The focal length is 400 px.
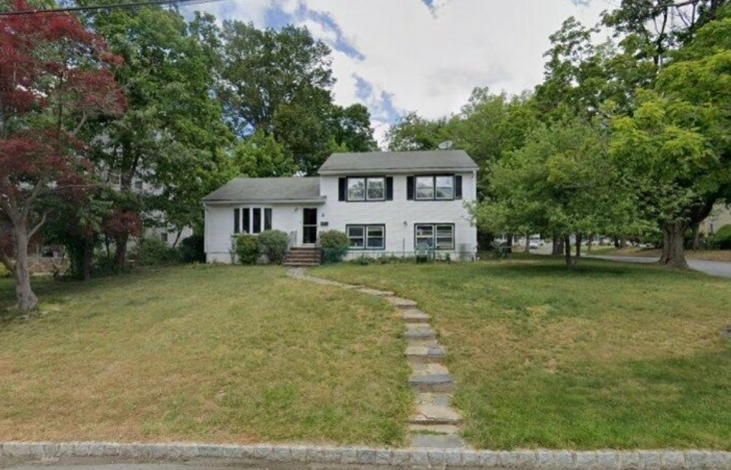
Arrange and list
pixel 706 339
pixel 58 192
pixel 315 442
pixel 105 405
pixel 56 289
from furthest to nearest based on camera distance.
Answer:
pixel 56 289 → pixel 58 192 → pixel 706 339 → pixel 105 405 → pixel 315 442

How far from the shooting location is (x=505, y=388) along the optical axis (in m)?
5.14

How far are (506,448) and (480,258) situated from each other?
55.6 feet

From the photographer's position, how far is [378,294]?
31.7 ft

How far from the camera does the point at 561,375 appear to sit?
5.47 meters

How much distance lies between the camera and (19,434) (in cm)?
437

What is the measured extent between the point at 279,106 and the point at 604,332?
106ft

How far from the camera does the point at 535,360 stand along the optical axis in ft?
19.5

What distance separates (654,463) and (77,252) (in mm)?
17817

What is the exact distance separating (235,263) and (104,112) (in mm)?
10049

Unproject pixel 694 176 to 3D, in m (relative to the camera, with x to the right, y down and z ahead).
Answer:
(5.94, -1.05, 7.24)

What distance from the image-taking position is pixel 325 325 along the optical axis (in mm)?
7290

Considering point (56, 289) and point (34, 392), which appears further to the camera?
point (56, 289)

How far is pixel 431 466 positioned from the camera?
3828 millimetres

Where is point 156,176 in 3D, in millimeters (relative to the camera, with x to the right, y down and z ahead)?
(-9189, -2557, 17467)

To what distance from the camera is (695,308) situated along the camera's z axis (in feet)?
27.9

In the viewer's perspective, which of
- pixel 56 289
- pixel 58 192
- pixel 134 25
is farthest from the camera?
pixel 134 25

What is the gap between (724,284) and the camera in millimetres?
11955

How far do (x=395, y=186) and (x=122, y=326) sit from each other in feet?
46.0

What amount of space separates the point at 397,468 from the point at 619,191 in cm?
1258

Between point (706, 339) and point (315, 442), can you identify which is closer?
point (315, 442)

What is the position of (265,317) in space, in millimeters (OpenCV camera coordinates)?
(-1957, 1611, 7820)

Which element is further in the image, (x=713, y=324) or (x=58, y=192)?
(x=58, y=192)
